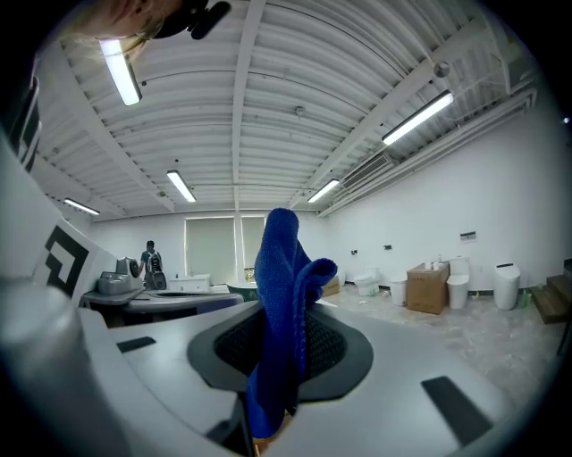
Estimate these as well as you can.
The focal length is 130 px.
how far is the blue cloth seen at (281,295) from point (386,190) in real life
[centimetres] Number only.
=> 362.8
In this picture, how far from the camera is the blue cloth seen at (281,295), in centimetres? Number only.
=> 8.4
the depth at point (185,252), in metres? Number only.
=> 3.287
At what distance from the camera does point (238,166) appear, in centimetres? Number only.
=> 209.0
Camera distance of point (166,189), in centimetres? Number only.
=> 236.6
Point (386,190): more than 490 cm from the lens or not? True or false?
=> false
